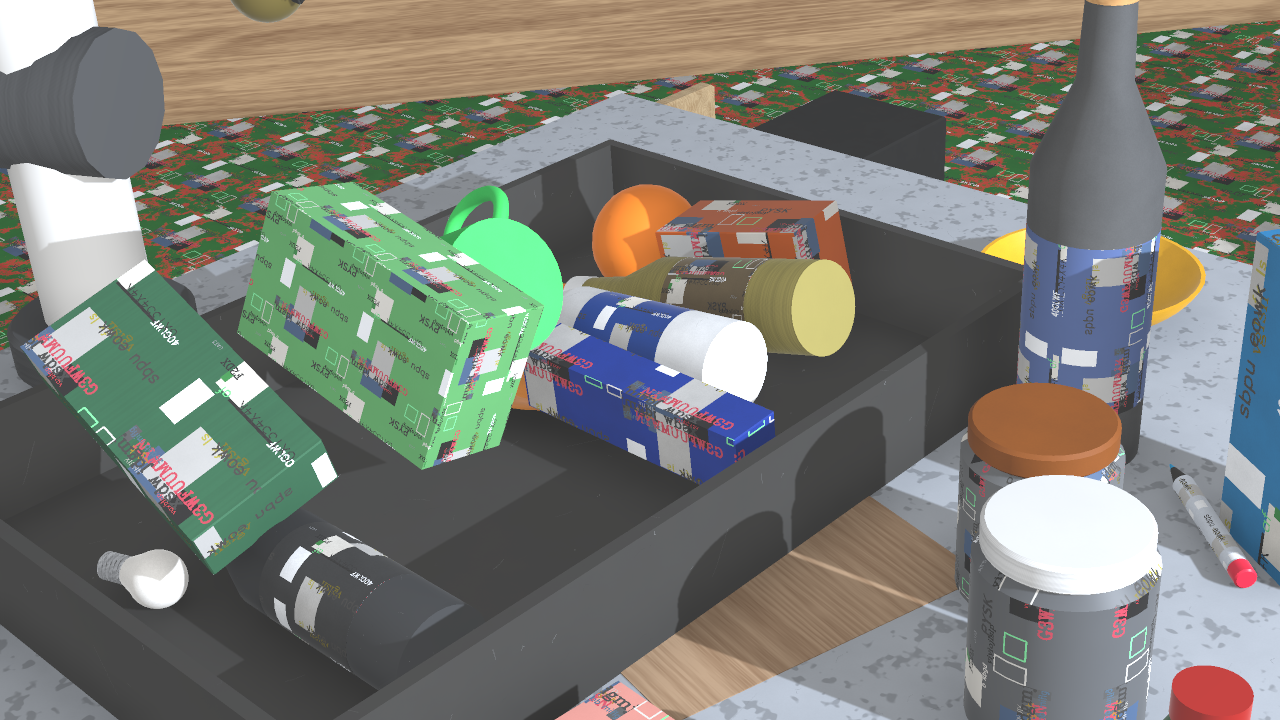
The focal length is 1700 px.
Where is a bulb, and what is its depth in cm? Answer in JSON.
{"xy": [147, 576], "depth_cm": 93.4}
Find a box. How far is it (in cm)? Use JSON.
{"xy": [181, 414], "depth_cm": 91.3}
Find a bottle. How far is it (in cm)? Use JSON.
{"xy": [751, 295], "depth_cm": 105.3}
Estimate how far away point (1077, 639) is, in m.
0.76
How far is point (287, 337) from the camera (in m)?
1.00
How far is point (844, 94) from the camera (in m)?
3.45
